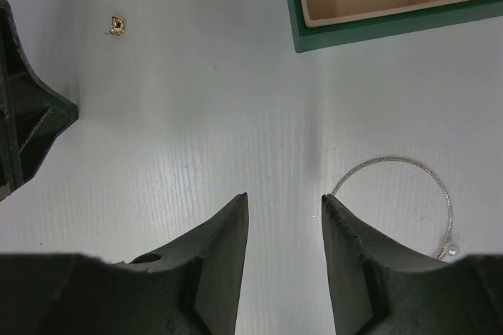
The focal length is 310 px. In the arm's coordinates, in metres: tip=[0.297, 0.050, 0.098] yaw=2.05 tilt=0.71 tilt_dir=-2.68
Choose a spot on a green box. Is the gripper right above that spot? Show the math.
Green box: at (316, 36)
Spot straight below the gripper: (283, 166)
Gap right in the image: about 0.019 m
Gap up in the image: about 0.085 m
Image right, in the arm's axes = (cos(yaw), sin(yaw)) = (cos(2.05), sin(2.05)) = (-0.461, 0.887)
Image up, in the arm's axes = (-sin(yaw), cos(yaw)) = (-0.887, -0.461)
Move = gap right * image right + gap up * image up = 0.019 * (-0.461, 0.887) + 0.085 * (-0.887, -0.461) = (-0.084, -0.022) m
Target = tip + move = (0.297, 0.050) + (-0.084, -0.022) = (0.213, 0.028) m
Length of the move = sqrt((-0.084)^2 + (-0.022)^2) = 0.087 m
Lined up (within 0.02 m)? 0.087 >= 0.02, so no
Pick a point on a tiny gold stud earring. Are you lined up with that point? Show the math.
Tiny gold stud earring: at (118, 22)
Spot straight below the gripper: (283, 166)
Gap right in the image: about -0.116 m
Gap up in the image: about 0.105 m
Image right, in the arm's axes = (cos(yaw), sin(yaw)) = (cos(2.05), sin(2.05)) = (-0.461, 0.887)
Image up, in the arm's axes = (-sin(yaw), cos(yaw)) = (-0.887, -0.461)
Move = gap right * image right + gap up * image up = -0.116 * (-0.461, 0.887) + 0.105 * (-0.887, -0.461) = (-0.040, -0.151) m
Target = tip + move = (0.297, 0.050) + (-0.040, -0.151) = (0.257, -0.101) m
Length of the move = sqrt((-0.040)^2 + (-0.151)^2) = 0.156 m
Lined up (within 0.02 m)? 0.156 >= 0.02, so no
